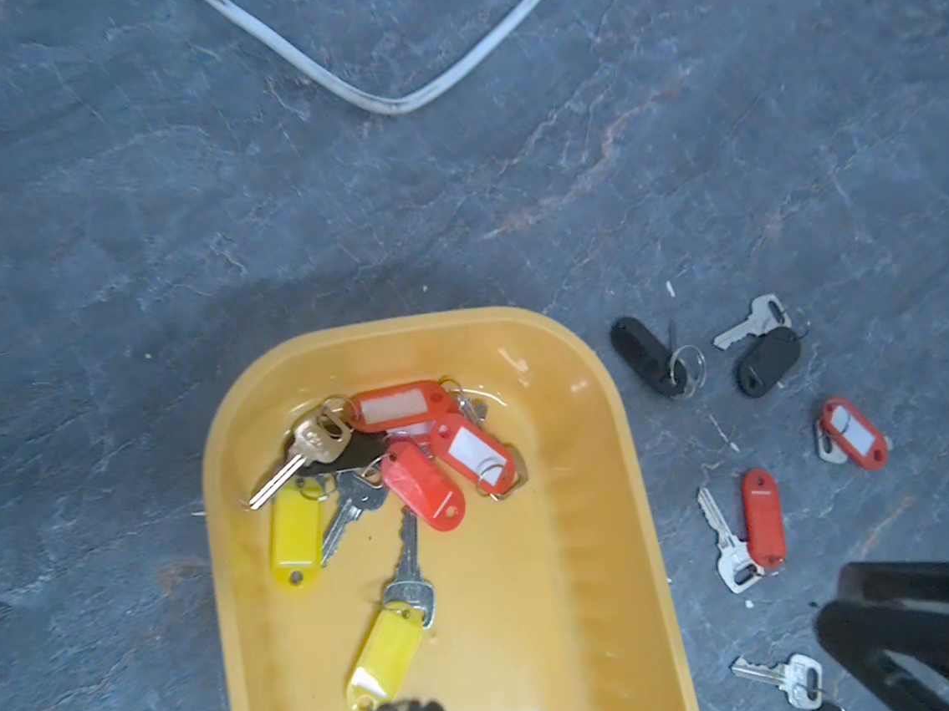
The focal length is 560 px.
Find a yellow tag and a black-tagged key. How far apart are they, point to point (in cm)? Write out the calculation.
Yellow tag: pixel (380, 673), depth ≈ 25.1 cm
Black-tagged key: pixel (775, 350), depth ≈ 32.5 cm
Gap in the image plane ≈ 26.7 cm
Depth gap = 32.5 − 25.1 = 7.4 cm
Straight-line distance = √(gap in the image plane² + depth gap²) = √(26.7² + 7.4²) = 27.7 cm
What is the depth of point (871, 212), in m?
0.36
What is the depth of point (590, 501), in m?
0.25
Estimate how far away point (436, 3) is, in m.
0.33
